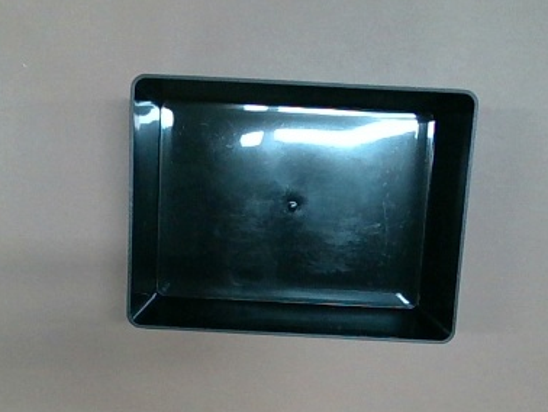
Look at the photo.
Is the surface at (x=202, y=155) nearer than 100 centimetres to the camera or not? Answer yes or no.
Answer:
yes
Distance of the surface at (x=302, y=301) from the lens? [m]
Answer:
Roughly 0.640 metres.
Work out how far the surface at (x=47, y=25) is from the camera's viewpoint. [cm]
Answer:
62.5 centimetres from the camera.
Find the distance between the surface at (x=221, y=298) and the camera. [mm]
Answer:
Close to 642 millimetres.
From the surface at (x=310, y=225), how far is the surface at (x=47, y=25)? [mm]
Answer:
I get 366 millimetres.
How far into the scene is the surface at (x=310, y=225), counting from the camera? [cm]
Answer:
Roughly 63.7 centimetres.
